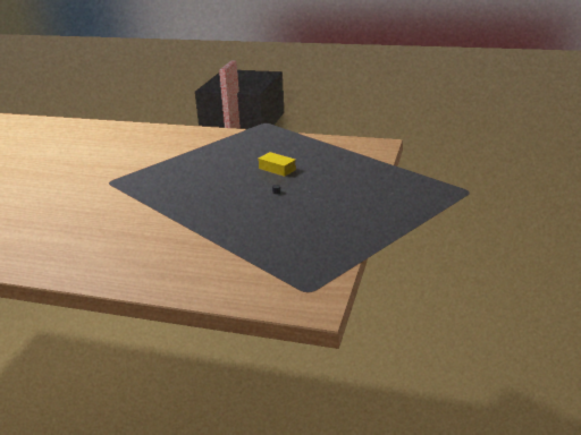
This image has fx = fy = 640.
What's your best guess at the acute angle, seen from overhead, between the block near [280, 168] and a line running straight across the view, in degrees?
38 deg.
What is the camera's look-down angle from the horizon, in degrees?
29 deg.
